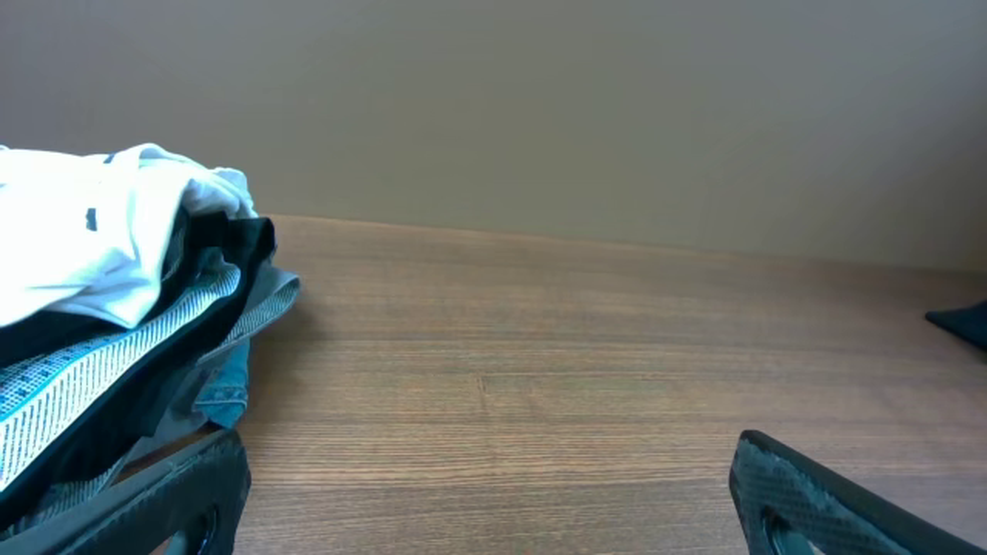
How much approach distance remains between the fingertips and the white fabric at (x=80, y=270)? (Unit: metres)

Around 0.130 metres to go.

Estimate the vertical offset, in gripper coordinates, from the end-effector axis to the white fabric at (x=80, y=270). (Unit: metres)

Go 0.022 metres down.

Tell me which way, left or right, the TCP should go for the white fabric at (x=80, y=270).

The white fabric at (x=80, y=270)? left.

